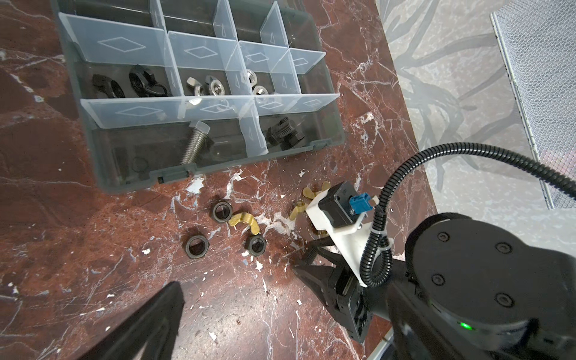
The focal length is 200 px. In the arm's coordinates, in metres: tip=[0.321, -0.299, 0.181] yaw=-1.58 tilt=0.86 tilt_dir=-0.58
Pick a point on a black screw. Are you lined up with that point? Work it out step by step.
Black screw: at (284, 132)
Spot straight below the gripper: (206, 257)
Offset right in the image ~ 0.085 m
Offset up in the image ~ 0.152 m
Image right, in the arm's axes = (cos(yaw), sin(yaw)) = (cos(-1.58), sin(-1.58)) = (-0.009, -1.000)
Image up, in the arm's axes = (-sin(yaw), cos(yaw)) = (1.000, -0.009)
Move = offset right * image right + offset up * image up = 0.085 * (-0.009, -1.000) + 0.152 * (1.000, -0.009) = (0.151, -0.086) m
Goal = tip + move = (0.321, -0.299) + (0.151, -0.086) = (0.472, -0.385) m
Length of the move = sqrt(0.151**2 + (-0.086)**2) = 0.174 m
Lined up (within 0.02 m)? 0.174 >= 0.02, so no
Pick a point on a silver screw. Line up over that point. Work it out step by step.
Silver screw: at (194, 146)
Spot straight below the gripper: (206, 257)
Offset right in the image ~ -0.026 m
Offset up in the image ~ 0.114 m
Image right, in the arm's axes = (cos(yaw), sin(yaw)) = (cos(-1.58), sin(-1.58)) = (-0.009, -1.000)
Image up, in the arm's axes = (-sin(yaw), cos(yaw)) = (1.000, -0.009)
Move = offset right * image right + offset up * image up = -0.026 * (-0.009, -1.000) + 0.114 * (1.000, -0.009) = (0.114, 0.025) m
Goal = tip + move = (0.321, -0.299) + (0.114, 0.025) = (0.435, -0.274) m
Length of the move = sqrt(0.114**2 + 0.025**2) = 0.117 m
Lined up before moving (within 0.02 m)? 0.117 >= 0.02, so no
